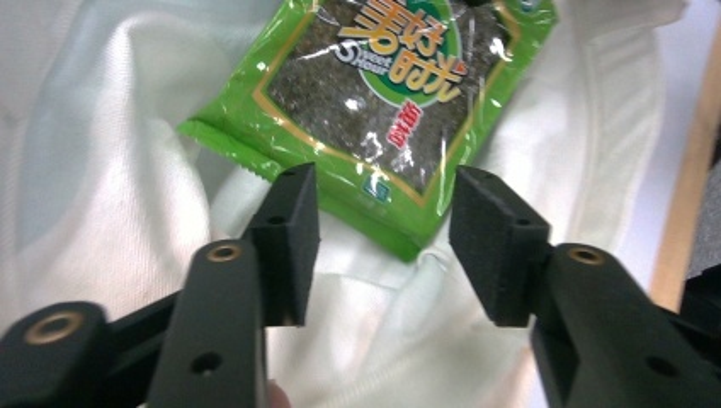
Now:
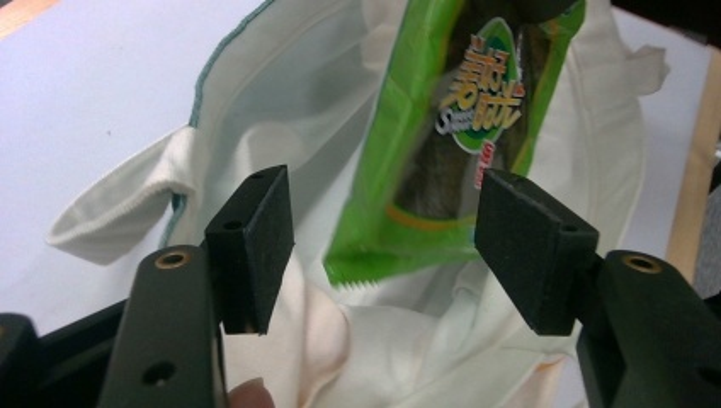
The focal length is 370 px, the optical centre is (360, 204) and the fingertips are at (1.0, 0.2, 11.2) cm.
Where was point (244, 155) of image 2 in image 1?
[119, 51]
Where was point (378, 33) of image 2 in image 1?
out of view
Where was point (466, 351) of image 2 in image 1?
[427, 331]
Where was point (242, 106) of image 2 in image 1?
out of view
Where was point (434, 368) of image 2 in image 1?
[385, 352]
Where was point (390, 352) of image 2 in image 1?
[330, 332]
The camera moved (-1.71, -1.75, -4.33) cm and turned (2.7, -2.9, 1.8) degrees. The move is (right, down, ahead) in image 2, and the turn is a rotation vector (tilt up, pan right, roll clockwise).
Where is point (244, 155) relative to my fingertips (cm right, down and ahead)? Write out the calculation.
Match in image 1: (119, 51)
Lens distortion: small
Corrected for the turn = (119, 51) rotated by (-2.7, 2.9, -1.8) degrees = (145, 82)
Disparity in x = 145 - 244 = -99 px
Pixels from centre = 145 - 360 = -215 px
Depth = (focal length * move right - pixels from centre * move ahead) / disparity = (370 * (-1.71) - (-215) * (-4.33)) / (-99) = (-632.7 - 930.95) / (-99) = -1563.65 / (-99) = 15.8 cm
Right of the camera = (x - centre x) * depth / focal length = (244 - 360) * 15.8 / 370 = -5.0 cm
Down from the camera = (y - centre y) * depth / focal length = (155 - 204) * 15.8 / 370 = -2.1 cm
From the fingertips = (right, down, depth) - fingertips = (-5.0, -2.1, 15.8) - (1.0, 0.2, 11.2) = (-6.0, -2.3, 4.6) cm
Between the fingers? no
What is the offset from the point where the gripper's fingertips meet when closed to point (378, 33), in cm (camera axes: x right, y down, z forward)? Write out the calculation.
Match in image 1: out of view, so can't triangulate
Depth ≈ 23.7 cm
Right of the camera = (x - centre x) * depth / focal length = (378 - 360) * 23.7 / 370 = 1.2 cm
Down from the camera = (y - centre y) * depth / focal length = (33 - 204) * 23.7 / 370 = -11.0 cm
From the fingertips = (right, down, depth) - fingertips = (1.2, -11.0, 23.7) - (1.0, 0.2, 11.2) = (0.2, -11.2, 12.5) cm
Between the fingers? no
